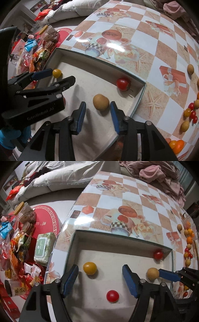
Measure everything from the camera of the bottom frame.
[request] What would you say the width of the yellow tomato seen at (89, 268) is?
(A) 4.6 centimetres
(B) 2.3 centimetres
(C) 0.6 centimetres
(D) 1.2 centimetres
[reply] B
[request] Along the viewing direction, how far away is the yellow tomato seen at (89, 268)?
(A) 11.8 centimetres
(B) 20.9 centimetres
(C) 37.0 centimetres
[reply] A
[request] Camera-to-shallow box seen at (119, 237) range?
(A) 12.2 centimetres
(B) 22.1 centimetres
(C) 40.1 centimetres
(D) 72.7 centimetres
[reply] A
